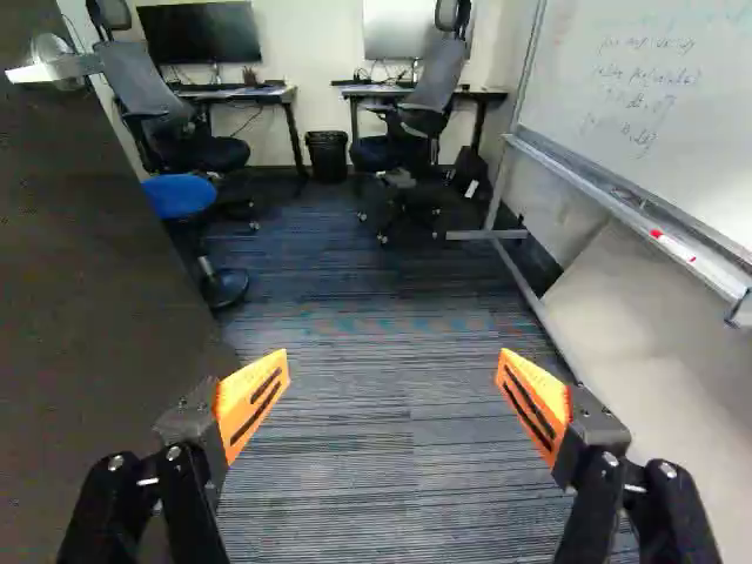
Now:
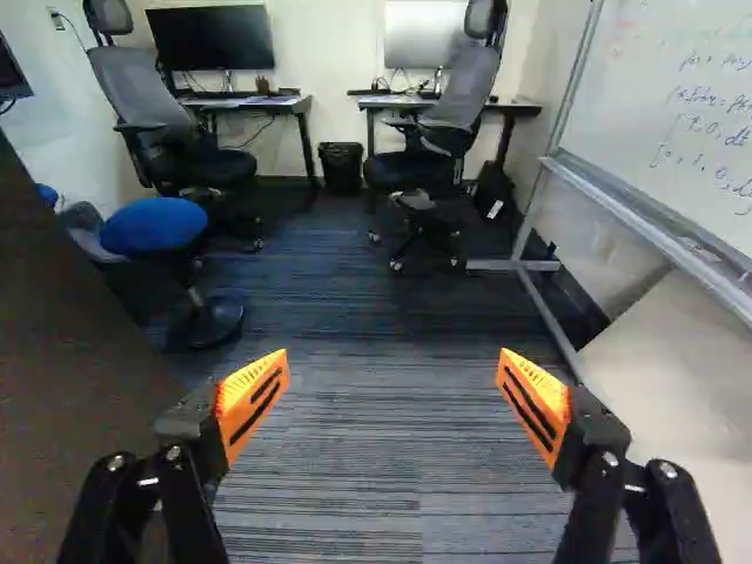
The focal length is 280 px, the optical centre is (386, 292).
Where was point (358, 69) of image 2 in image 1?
[340, 62]
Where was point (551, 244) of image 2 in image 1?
[520, 216]
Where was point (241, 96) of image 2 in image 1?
[230, 88]
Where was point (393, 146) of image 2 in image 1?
[375, 132]
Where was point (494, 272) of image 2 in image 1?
[470, 241]
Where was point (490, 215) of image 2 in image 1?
[468, 195]
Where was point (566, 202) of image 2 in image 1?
[531, 177]
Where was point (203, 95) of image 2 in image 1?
[194, 88]
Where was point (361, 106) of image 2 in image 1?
[344, 95]
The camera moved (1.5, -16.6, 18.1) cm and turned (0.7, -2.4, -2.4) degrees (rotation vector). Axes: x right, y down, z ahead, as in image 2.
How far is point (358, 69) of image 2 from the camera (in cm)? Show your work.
In image 1: (340, 62)
Lens distortion: small
With the camera's turn undone = (340, 62) rotated by (-0.7, 2.4, 2.4) degrees = (362, 67)
Disparity in x = 362 - 358 = 4 px, too small to triangulate
Depth by eye: about 212.1 cm
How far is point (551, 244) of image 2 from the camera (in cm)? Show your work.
In image 1: (520, 216)
Lens distortion: small
With the camera's turn undone = (520, 216) rotated by (-0.7, 2.4, 2.4) degrees = (537, 224)
Disparity in y = 224 - 244 = -20 px
Pixels from centre = 224 - 292 = -68 px
Depth = (focal length * move down - pixels from centre * move ahead) / disparity = (280 * (-16.6) - (-68) * 18.1) / (-20) = (-4648 - (-1230.8)) / (-20) = -3417.2 / (-20) = 170.9 cm
